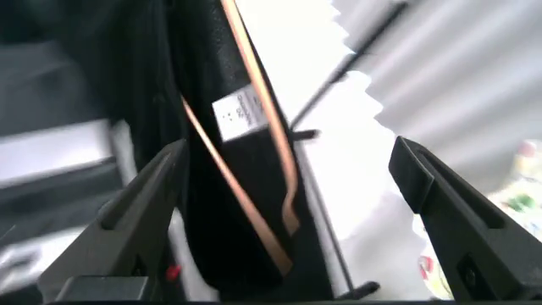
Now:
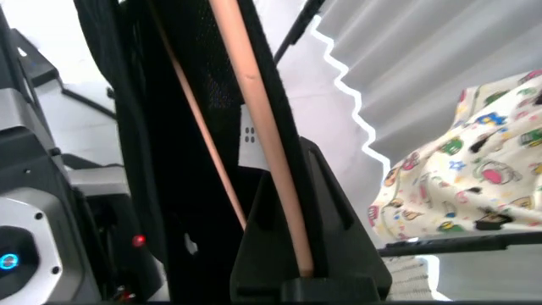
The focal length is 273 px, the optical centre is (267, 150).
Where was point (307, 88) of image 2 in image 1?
[342, 123]
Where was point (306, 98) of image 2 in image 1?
[340, 133]
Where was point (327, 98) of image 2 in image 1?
[361, 134]
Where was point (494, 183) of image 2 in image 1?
out of view
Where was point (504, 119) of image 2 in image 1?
out of view
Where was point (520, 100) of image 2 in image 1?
out of view
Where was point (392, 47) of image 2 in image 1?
[433, 88]
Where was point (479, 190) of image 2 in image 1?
out of view
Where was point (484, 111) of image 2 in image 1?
out of view
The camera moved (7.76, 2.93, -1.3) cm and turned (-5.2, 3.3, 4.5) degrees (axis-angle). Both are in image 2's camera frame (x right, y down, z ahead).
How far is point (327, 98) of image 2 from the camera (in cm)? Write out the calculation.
In image 1: (361, 134)
Lens distortion: small
Corrected for the turn = (361, 134) rotated by (5.2, -3.3, -4.5) degrees = (342, 103)
Disparity in x = 342 − 327 = 15 px
Pixels from centre = 342 − 267 = 75 px
Depth = (focal length × move right − pixels from centre × move ahead) / disparity = (273 × 7.76 − 75 × (-1.3)) / 15 = (2118.48 − (-97.5)) / 15 = 2215.98 / 15 = 147.7 cm
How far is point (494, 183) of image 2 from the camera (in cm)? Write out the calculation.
In image 1: out of view, so can't triangulate
Depth by eye ≈ 42.9 cm
